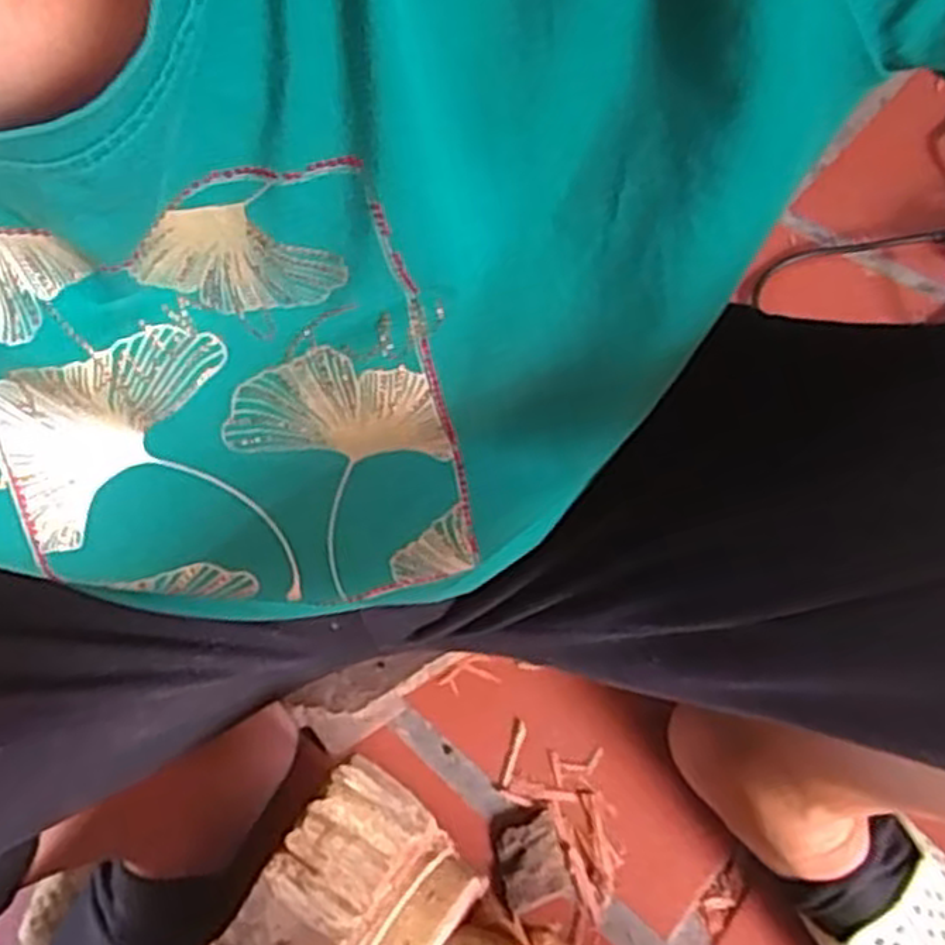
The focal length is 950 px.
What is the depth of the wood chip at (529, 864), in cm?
53.6
